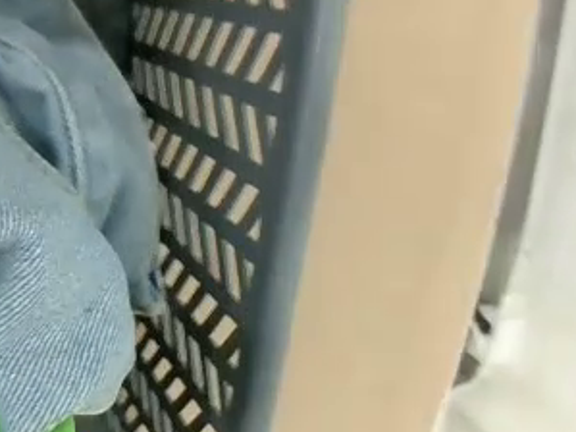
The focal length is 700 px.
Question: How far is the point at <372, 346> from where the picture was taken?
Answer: ~0.350m

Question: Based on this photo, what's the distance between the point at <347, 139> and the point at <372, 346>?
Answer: ~0.112m

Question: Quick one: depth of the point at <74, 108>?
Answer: ~0.176m

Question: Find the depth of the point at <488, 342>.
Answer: ~1.731m

